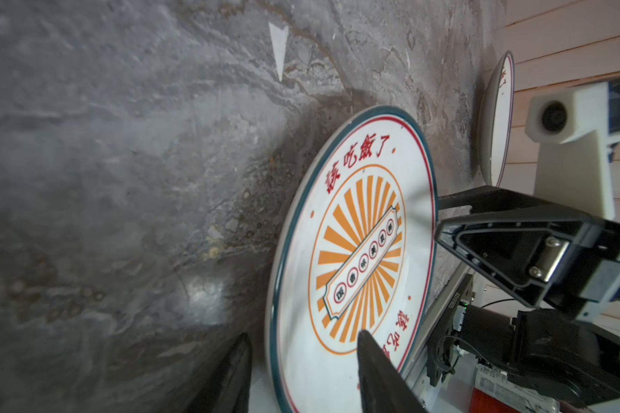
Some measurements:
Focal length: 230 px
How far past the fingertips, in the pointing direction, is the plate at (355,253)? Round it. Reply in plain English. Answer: The approach depth from the fingertips to the plate at (355,253) is about 5 cm.
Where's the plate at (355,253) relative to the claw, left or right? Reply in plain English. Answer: To bring the tool in line with the plate at (355,253), nudge it right.
